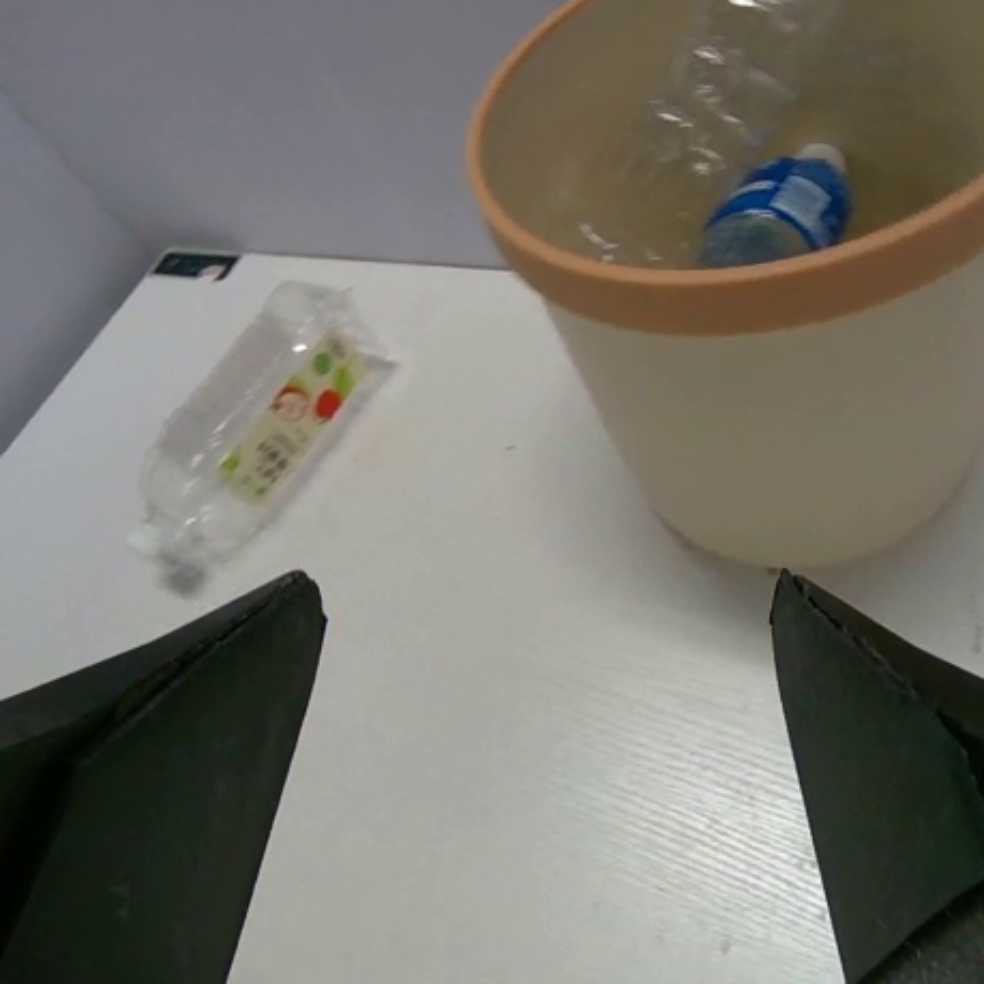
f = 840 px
Q1. Robot self-check: advance 500 mm in gripper direction; still short of the bottle located at (787, 209)?
A1. no

Q2. I'm aiming for the bottle located at (787, 209): left or right from here?
A2. right

Q3. how far to the white cap located at (817, 153) from the fingertips
A3. 372 mm

